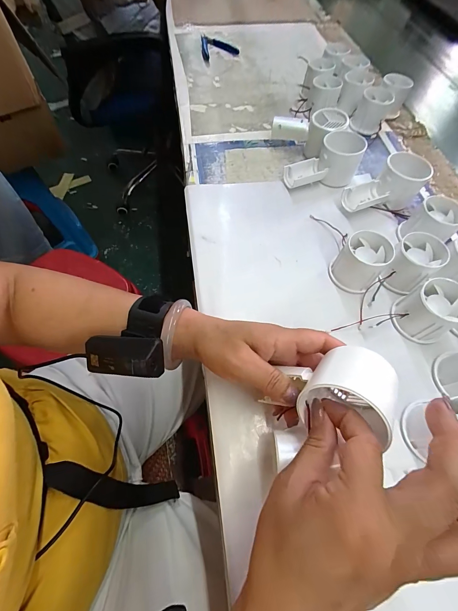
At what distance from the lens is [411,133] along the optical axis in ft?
1.607

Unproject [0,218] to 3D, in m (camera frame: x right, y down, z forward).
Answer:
(-0.554, -0.211, 0.663)

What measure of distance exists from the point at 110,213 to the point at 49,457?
4.274ft

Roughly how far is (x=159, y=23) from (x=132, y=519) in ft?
4.339

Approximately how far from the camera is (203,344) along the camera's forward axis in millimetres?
231

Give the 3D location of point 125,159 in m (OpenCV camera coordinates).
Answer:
(-0.549, -0.771, 1.442)

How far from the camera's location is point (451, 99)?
199.5 cm

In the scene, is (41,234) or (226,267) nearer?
(226,267)

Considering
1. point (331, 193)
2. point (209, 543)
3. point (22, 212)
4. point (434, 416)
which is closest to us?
point (434, 416)

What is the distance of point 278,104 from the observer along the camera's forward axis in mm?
523

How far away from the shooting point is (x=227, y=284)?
33.9cm

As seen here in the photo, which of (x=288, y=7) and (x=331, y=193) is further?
(x=288, y=7)

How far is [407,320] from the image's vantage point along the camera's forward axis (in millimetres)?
296

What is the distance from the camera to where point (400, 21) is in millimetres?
970

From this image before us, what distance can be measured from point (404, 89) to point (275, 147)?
0.249 metres

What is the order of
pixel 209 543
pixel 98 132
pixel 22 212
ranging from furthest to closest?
pixel 98 132
pixel 22 212
pixel 209 543

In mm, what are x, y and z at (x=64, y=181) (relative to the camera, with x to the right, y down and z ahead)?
(-855, -647, 1421)

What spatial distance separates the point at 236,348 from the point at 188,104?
1.670 feet

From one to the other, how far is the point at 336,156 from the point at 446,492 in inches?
15.54

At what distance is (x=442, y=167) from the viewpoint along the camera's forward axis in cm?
44.8

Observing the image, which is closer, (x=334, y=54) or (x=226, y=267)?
(x=226, y=267)

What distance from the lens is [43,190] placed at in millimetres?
967

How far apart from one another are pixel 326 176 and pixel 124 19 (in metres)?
0.955
